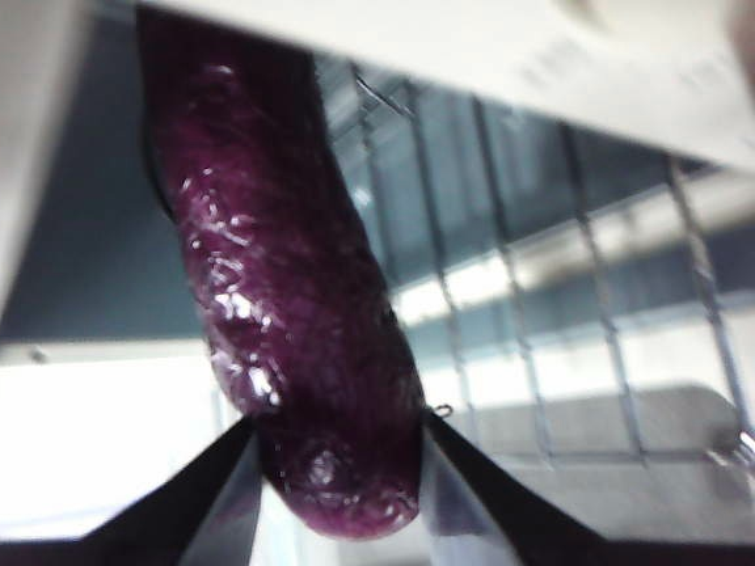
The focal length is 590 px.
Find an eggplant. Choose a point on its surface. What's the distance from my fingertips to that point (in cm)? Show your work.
Where the fingertips would meet: at (345, 426), depth ≈ 13.4 cm
Eggplant: at (298, 341), depth ≈ 10.6 cm
Forward = object depth - fingertip depth = 10.6 - 13.4 = -2.8 cm
Right of the fingertips ≈ -0.9 cm
Down from the fingertips ≈ -2.1 cm
Distance = √(forward² + right² + down²) = √((-2.8)² + (-0.9)² + (-2.1)²) = 3.6 cm
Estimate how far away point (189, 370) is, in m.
0.328
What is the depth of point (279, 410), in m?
0.109
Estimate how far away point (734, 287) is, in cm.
17.7
